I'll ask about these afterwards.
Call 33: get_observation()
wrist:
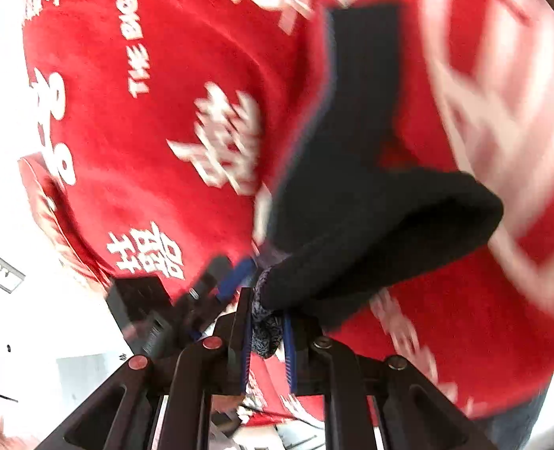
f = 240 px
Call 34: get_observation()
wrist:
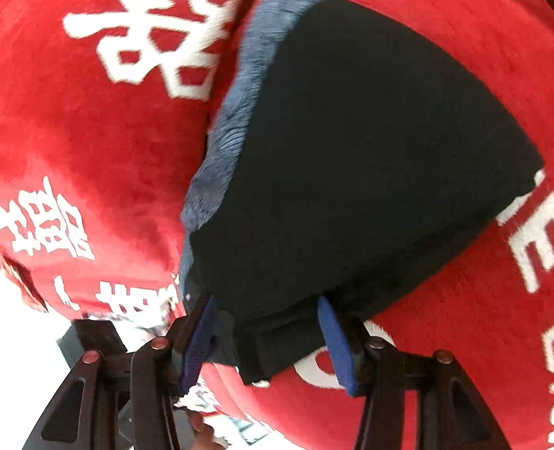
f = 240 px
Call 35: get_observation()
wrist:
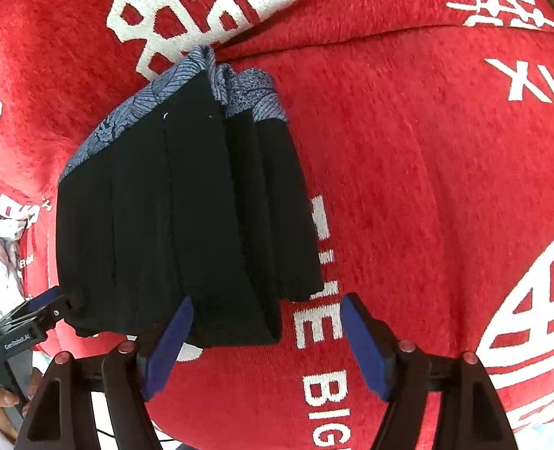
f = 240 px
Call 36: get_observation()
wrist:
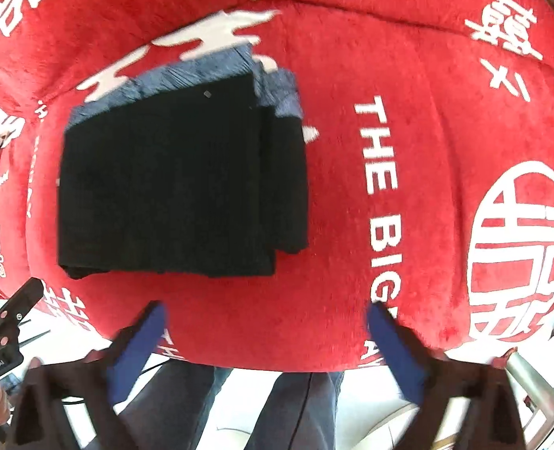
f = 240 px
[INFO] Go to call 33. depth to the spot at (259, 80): 31 cm.
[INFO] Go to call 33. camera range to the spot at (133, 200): 48 cm.
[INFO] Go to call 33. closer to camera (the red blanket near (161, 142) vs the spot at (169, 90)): The spot at (169, 90).
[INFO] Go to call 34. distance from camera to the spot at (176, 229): 37 cm.
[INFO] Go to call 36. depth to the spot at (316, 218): 22 cm.
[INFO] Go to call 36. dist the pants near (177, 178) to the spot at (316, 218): 13 cm.
